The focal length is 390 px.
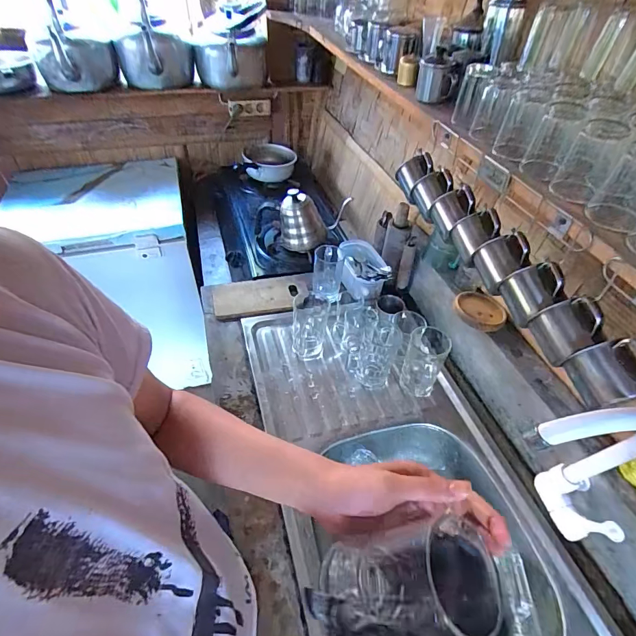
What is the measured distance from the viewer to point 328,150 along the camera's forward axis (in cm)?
151.9

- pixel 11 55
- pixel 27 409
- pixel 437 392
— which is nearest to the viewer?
pixel 27 409

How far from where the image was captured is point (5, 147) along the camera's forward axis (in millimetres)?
1175

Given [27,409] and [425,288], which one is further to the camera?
[425,288]

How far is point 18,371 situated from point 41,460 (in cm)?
5.1

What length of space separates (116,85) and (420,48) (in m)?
0.897

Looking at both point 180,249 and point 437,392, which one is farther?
point 180,249

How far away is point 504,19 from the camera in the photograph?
2.008ft

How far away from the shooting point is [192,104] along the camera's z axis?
4.145 ft

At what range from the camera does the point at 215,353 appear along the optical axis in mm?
809

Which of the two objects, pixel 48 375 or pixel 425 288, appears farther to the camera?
pixel 425 288

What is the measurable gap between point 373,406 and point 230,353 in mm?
312

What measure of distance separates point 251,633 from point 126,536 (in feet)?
0.801

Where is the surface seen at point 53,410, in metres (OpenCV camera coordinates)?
(-0.155, 0.054, 0.226)

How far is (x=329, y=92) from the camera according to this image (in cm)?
135.8

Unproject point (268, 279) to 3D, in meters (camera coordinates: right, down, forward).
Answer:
(-0.125, -0.097, 0.980)

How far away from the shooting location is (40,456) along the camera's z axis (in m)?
0.212

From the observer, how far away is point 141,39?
3.296 feet

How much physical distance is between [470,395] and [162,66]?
116.4 centimetres

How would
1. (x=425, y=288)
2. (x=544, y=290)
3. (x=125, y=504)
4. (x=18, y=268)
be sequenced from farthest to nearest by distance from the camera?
(x=425, y=288), (x=544, y=290), (x=125, y=504), (x=18, y=268)

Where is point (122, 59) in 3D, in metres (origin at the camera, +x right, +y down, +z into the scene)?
(-0.547, -0.721, 1.077)

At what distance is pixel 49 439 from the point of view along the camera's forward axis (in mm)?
219
